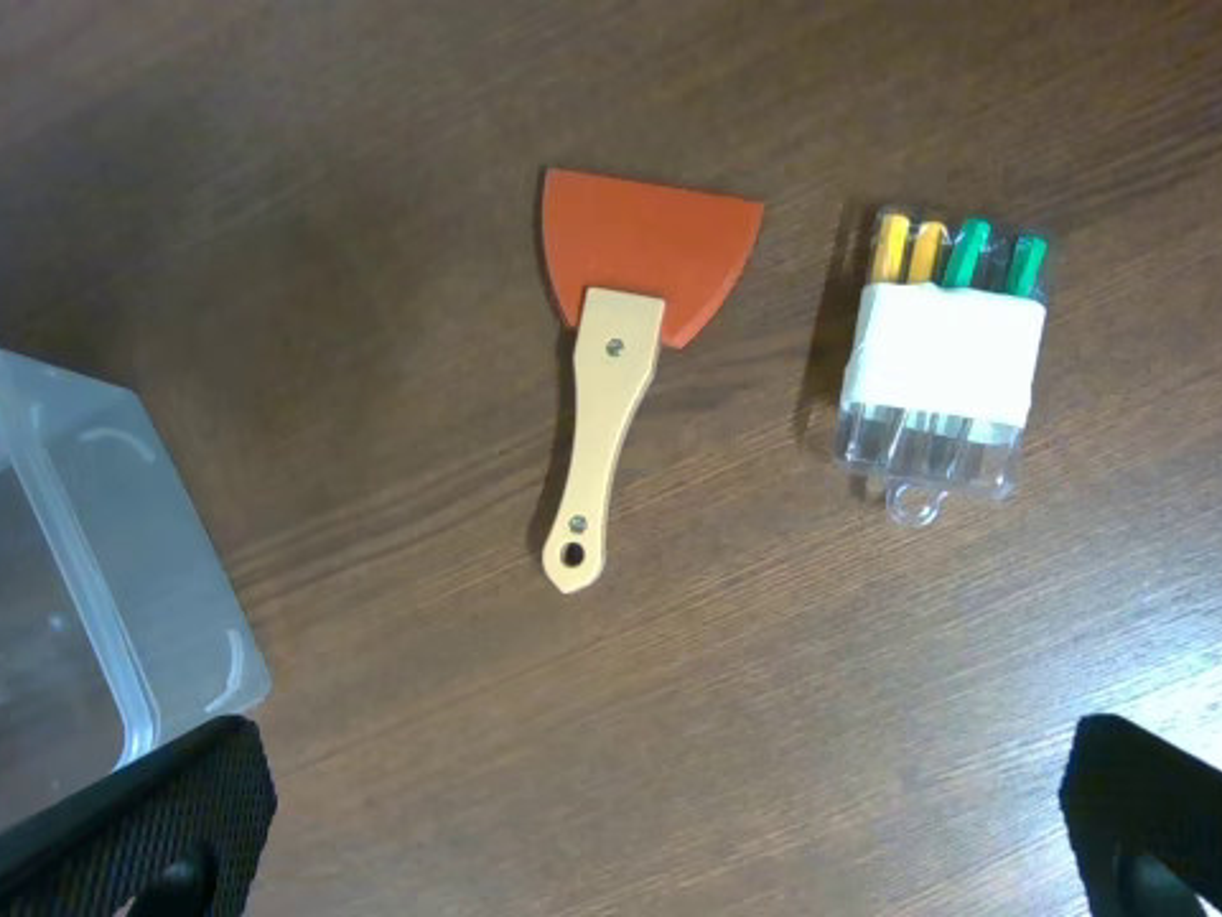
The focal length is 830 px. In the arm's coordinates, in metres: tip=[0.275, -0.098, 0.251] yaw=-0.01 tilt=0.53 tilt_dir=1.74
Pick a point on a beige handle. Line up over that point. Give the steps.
Beige handle: pixel (619, 329)
Spot straight below the gripper: (719, 596)
Gap right in the picture ≈ -0.041 m
Gap up in the picture ≈ 0.114 m
Picture right, in the arm's axes = (cos(yaw), sin(yaw)) = (cos(-0.01), sin(-0.01)) = (1.000, -0.010)
Picture up, in the arm's axes = (-sin(yaw), cos(yaw)) = (0.010, 1.000)
Move = gap right × picture right + gap up × picture up = -0.041 × (1.000, -0.010) + 0.114 × (0.010, 1.000) = (-0.040, 0.114) m
New position = tip + move = (0.275, -0.098) + (-0.040, 0.114) = (0.235, 0.016) m
Distance to move = √((-0.040)² + 0.114²) = 0.121 m
Lined up already (within 0.02 m)? 0.121 ≥ 0.02, so no
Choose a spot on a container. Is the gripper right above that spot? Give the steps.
Container: pixel (54, 645)
Spot straight below the gripper: (719, 596)
Gap right in the picture ≈ -0.315 m
Gap up in the picture ≈ -0.028 m
Picture right, in the arm's axes = (cos(yaw), sin(yaw)) = (cos(-0.01), sin(-0.01)) = (1.000, -0.010)
Picture up, in the arm's axes = (-sin(yaw), cos(yaw)) = (0.010, 1.000)
Move = gap right × picture right + gap up × picture up = -0.315 × (1.000, -0.010) + (-0.028) × (0.010, 1.000) = (-0.315, -0.025) m
New position = tip + move = (0.275, -0.098) + (-0.315, -0.025) = (-0.040, -0.123) m
Distance to move = √((-0.315)² + (-0.025)²) = 0.316 m
Lined up (within 0.02 m)? 0.316 ≥ 0.02, so no
